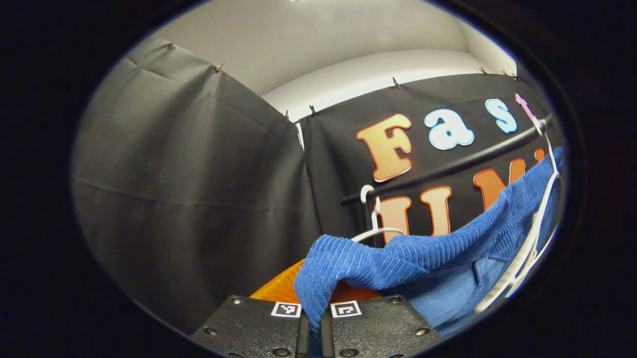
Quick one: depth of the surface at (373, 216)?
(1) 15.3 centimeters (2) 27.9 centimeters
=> (2)
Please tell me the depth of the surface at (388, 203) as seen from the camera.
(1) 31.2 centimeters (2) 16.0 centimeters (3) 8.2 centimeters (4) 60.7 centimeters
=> (4)
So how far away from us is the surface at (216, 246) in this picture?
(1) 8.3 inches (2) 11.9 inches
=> (2)
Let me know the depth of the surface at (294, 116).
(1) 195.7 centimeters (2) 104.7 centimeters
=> (2)
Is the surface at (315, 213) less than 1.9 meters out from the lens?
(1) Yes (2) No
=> (1)
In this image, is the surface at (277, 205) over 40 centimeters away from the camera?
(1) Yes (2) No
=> (1)
